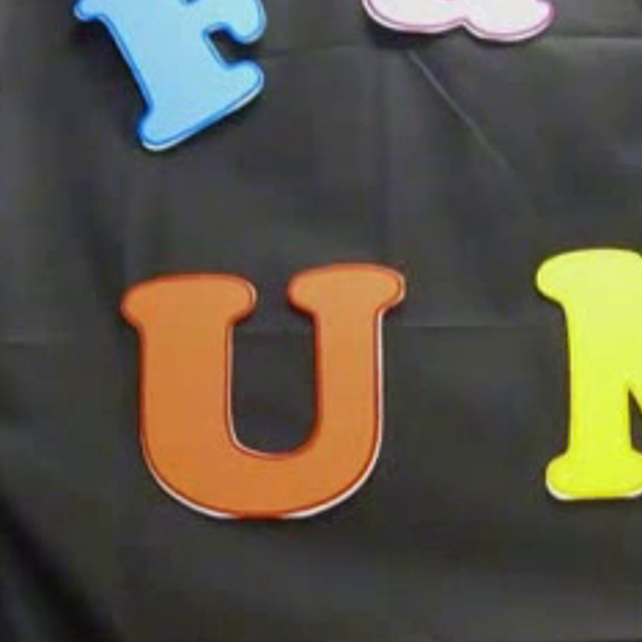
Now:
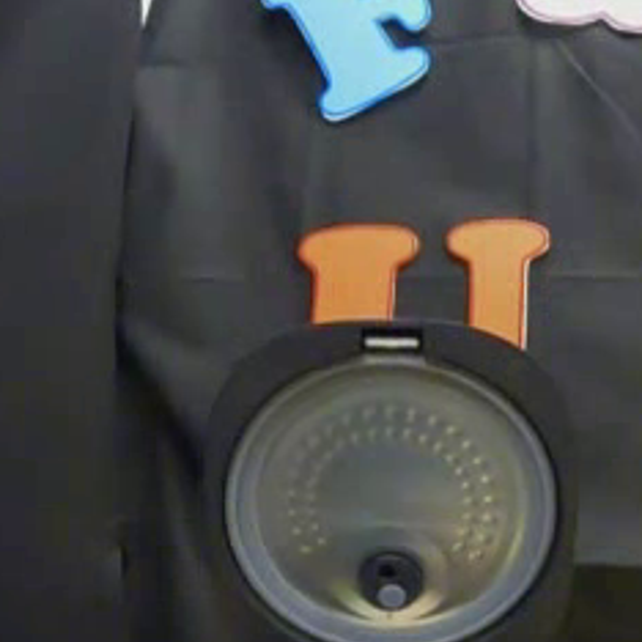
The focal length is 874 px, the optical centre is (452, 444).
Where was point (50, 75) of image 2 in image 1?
out of view
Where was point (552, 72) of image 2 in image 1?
[405, 88]
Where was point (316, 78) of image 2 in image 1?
[136, 101]
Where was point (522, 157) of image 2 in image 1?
[372, 188]
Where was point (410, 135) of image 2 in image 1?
[242, 166]
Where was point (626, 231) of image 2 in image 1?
[490, 272]
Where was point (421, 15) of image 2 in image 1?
[254, 23]
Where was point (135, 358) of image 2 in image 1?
out of view
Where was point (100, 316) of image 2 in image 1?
out of view
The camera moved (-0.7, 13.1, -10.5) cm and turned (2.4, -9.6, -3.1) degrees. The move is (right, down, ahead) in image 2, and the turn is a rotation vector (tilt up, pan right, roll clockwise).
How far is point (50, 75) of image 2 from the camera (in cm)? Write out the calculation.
Same point in image 1: out of view, so can't triangulate
Estimated depth ~ 101.7 cm
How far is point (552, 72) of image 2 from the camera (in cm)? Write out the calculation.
Same point in image 1: (405, 88)
Lens distortion: too large to triangulate
Estimated depth ~ 108.6 cm
